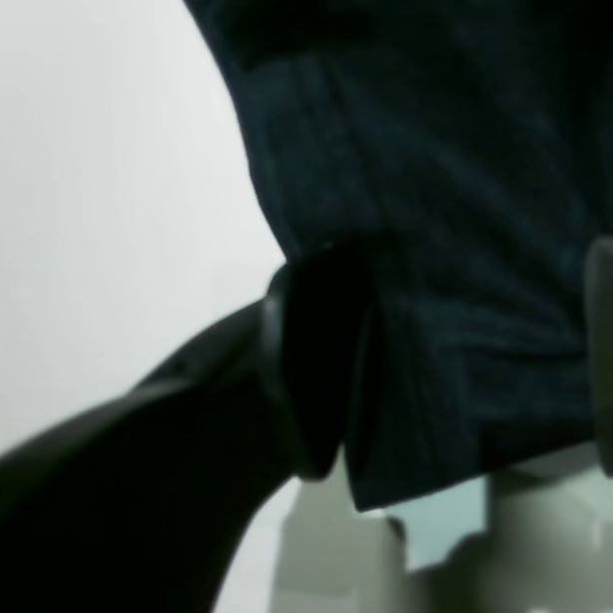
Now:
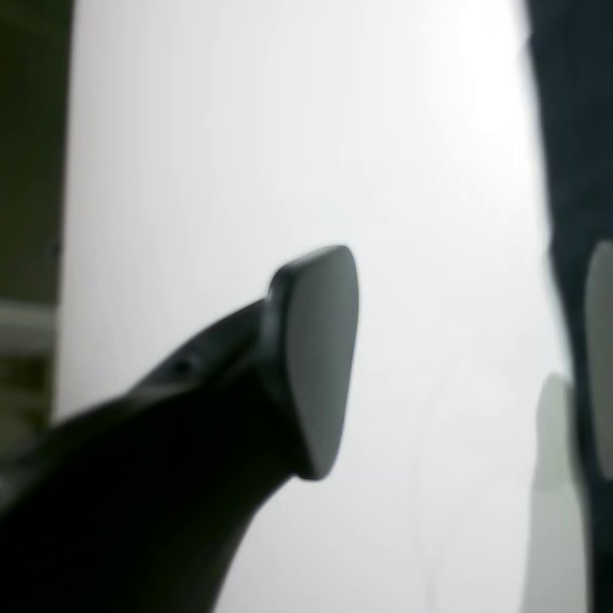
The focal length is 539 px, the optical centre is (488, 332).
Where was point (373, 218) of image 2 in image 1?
[17, 21]
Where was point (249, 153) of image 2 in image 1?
out of view
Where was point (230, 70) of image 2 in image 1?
out of view
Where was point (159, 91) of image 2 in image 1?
out of view
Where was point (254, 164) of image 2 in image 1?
out of view
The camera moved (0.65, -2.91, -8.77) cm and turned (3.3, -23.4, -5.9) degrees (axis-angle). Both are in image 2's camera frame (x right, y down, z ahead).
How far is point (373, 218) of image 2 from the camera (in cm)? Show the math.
Match in image 1: (17, 21)
Lens distortion: too large to triangulate
Depth ≈ 28.4 cm
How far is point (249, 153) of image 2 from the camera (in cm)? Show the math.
Match in image 1: out of view, so can't triangulate
Depth ≈ 36.3 cm
